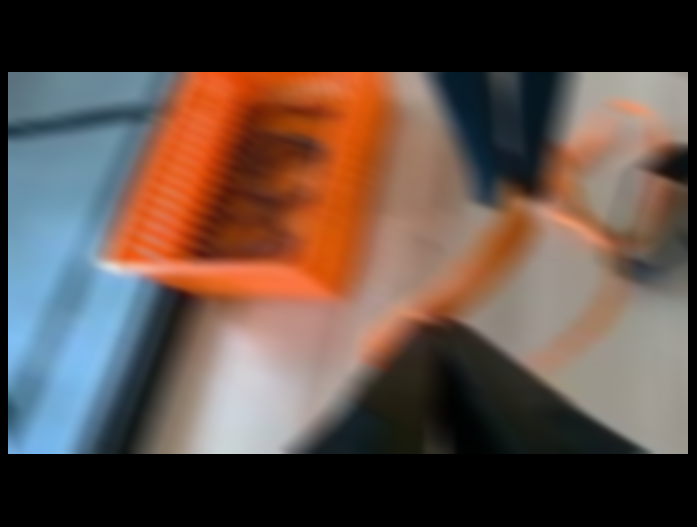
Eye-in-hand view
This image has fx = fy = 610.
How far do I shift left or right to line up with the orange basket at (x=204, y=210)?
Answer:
0.110m to the left.
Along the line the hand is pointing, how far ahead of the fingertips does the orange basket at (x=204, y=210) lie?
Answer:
About 0.220m.
